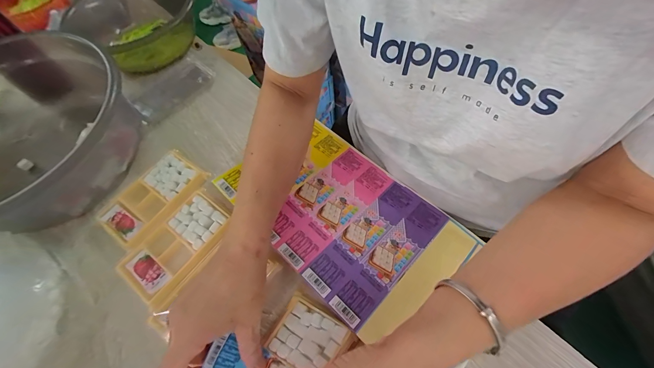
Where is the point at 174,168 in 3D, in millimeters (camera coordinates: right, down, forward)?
(-212, -21, 394)

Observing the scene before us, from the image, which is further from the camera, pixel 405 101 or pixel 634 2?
pixel 405 101

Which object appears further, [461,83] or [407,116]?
[407,116]

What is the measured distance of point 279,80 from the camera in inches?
13.04

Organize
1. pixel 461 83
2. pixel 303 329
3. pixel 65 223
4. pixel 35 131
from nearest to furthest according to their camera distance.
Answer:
1. pixel 461 83
2. pixel 303 329
3. pixel 65 223
4. pixel 35 131

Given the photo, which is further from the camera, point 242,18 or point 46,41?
point 242,18

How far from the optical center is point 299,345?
0.276m

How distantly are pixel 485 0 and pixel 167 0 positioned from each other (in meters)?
0.611

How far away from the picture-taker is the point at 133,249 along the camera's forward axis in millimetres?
344

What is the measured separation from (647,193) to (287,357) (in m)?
0.310

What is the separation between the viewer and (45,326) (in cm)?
30.2

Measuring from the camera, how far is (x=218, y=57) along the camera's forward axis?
53.5 cm

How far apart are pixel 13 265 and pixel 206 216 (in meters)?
0.193

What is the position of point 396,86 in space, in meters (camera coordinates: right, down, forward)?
(0.057, -0.079, 0.230)

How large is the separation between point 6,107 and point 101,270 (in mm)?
365

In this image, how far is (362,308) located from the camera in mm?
285

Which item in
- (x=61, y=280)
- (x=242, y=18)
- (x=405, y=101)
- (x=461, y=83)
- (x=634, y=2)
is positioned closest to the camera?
(x=634, y=2)

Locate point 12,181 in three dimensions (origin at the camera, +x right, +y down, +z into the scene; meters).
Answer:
(-0.470, -0.004, 0.424)

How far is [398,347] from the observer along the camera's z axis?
0.659ft

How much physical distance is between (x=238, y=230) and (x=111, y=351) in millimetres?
209

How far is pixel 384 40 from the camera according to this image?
8.30 inches

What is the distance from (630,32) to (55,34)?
61.1 cm

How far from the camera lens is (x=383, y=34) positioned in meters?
0.208
